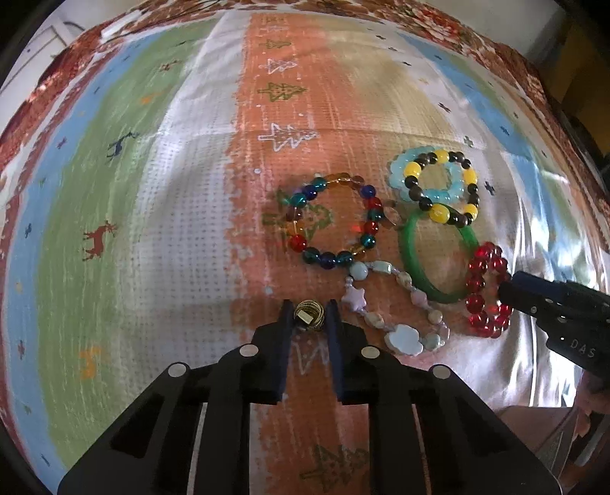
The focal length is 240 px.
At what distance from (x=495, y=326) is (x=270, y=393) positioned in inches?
6.26

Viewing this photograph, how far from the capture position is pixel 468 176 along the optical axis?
0.162 metres

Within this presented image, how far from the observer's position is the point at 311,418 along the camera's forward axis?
99 mm

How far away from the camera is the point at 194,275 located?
0.378ft

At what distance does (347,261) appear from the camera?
0.130 metres

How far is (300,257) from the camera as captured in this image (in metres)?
0.129

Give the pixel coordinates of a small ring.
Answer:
[308, 319]

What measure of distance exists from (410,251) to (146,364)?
0.170 m

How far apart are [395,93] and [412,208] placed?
153 mm

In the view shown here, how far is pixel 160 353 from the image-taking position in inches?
3.82

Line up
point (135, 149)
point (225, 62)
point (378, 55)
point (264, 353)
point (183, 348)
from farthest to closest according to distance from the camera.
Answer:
point (378, 55) > point (225, 62) > point (135, 149) > point (183, 348) > point (264, 353)

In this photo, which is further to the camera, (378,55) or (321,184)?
(378,55)

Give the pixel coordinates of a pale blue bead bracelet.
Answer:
(397, 171)

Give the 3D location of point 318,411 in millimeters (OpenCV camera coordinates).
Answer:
(5, 83, 101)

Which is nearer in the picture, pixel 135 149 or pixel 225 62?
pixel 135 149

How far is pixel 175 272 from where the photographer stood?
0.374 ft

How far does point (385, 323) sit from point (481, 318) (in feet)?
0.244

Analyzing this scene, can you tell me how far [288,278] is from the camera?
0.124 metres

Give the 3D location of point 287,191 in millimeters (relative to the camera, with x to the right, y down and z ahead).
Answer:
(-14, -37, 142)

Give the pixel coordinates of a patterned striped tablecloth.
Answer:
(153, 190)
